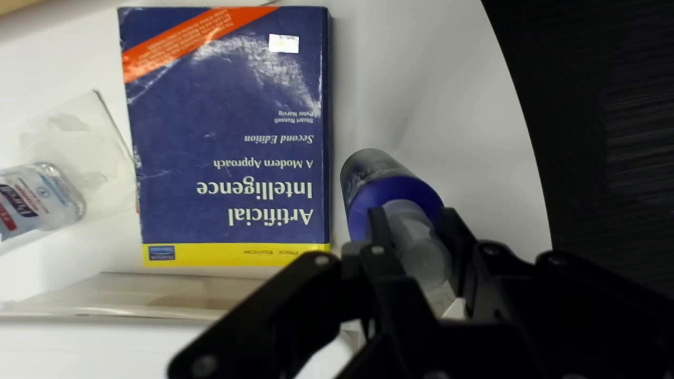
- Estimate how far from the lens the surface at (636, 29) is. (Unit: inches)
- around 41.9 in
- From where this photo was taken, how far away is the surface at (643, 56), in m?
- around 1.077 m
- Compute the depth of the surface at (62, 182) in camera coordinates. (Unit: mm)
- around 399 mm
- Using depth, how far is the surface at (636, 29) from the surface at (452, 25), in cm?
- around 103.1 cm
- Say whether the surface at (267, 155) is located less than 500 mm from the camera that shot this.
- yep
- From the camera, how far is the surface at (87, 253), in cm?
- around 42.9 cm
